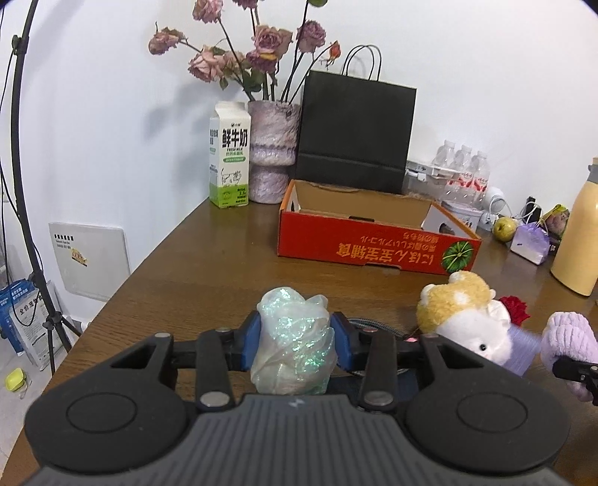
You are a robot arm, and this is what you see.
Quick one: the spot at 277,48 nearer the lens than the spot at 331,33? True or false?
True.
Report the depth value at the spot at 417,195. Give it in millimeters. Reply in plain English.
The camera sees the spot at 417,195 at a depth of 635 mm.
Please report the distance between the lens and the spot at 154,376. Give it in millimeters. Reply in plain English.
The picture puts the spot at 154,376 at a depth of 65 mm.
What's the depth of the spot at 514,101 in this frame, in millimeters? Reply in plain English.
The picture puts the spot at 514,101 at a depth of 590 mm.
